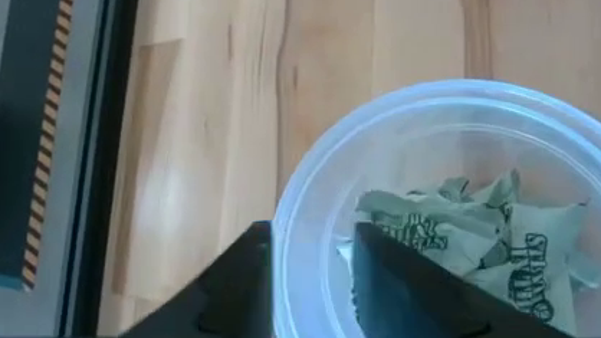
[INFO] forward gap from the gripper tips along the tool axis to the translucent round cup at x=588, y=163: 9 millimeters.
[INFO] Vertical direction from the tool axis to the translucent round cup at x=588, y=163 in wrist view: Up.
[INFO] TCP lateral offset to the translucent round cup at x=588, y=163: Right by 67 millimeters.
